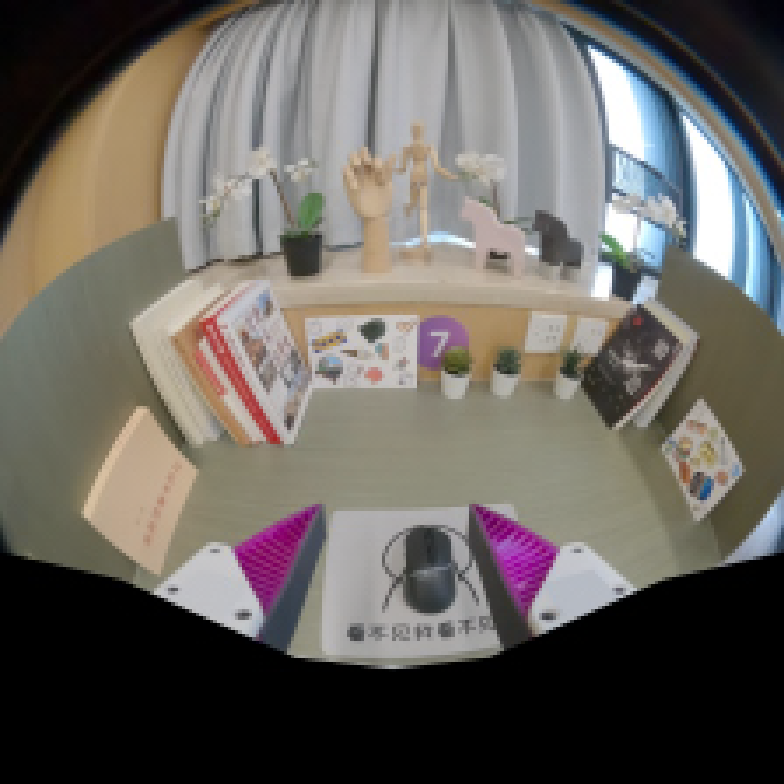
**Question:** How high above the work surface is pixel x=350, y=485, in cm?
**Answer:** Its height is 0 cm.

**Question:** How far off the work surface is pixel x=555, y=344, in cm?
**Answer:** Its height is 10 cm.

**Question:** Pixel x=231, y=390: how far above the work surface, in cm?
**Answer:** Its height is 12 cm.

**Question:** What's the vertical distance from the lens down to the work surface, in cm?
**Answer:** It's 37 cm up.

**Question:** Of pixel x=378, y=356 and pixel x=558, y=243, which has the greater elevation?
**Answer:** Pixel x=558, y=243 is higher.

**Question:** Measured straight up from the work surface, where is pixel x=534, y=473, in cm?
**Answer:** It's 0 cm up.

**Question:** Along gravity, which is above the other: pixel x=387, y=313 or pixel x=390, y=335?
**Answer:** It's pixel x=387, y=313.

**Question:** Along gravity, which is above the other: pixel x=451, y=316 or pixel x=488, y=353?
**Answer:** It's pixel x=451, y=316.

